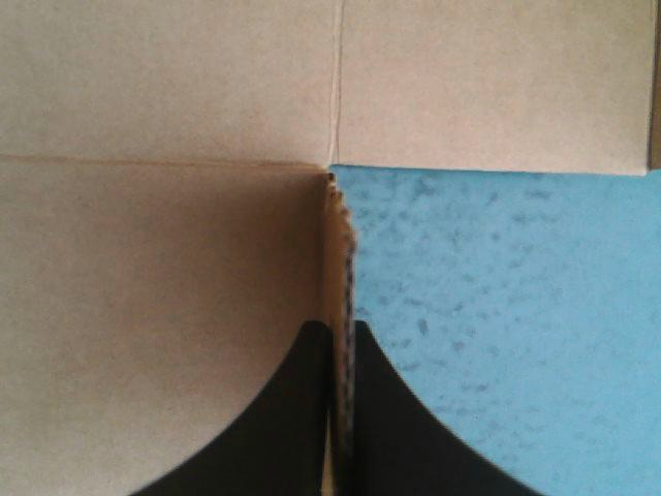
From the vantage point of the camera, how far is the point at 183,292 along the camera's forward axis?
0.487 feet

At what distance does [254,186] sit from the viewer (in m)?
0.151

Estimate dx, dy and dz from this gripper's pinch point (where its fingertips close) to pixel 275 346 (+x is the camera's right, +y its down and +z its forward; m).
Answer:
(-0.018, 0.006, 0.035)

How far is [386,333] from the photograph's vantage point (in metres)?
0.173

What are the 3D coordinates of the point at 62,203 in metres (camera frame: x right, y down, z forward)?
(-0.072, -0.006, 0.138)

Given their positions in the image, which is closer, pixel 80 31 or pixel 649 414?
pixel 80 31

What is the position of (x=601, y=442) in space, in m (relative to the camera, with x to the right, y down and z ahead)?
(0.109, 0.088, 0.207)

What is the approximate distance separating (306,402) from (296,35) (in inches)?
4.31

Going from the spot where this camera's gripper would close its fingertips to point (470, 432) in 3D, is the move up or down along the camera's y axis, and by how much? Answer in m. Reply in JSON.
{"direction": "down", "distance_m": 0.044}

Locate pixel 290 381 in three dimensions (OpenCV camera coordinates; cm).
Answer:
(-0.7, 2.8, 8.9)

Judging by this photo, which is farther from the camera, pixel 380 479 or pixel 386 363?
pixel 386 363

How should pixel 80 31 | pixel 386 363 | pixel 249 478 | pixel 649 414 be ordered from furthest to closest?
1. pixel 649 414
2. pixel 80 31
3. pixel 386 363
4. pixel 249 478

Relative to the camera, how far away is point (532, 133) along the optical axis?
0.583 feet

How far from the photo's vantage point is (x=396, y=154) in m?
0.164

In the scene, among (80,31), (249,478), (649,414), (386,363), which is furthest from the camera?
(649,414)

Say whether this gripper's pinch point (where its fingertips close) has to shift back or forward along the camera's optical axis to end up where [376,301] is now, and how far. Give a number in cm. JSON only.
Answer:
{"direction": "forward", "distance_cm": 4.9}

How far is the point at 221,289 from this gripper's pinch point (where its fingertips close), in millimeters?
46

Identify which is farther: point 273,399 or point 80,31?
point 80,31

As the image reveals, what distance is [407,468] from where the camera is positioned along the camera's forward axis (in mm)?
65

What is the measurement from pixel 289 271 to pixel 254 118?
1.85 inches

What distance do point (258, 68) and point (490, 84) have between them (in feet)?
0.254

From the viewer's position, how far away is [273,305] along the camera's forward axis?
0.512 ft

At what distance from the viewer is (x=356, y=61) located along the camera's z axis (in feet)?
0.517

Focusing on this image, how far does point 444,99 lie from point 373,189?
3.8 cm

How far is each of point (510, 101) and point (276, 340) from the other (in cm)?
11.1

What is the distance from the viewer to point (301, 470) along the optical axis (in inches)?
2.51
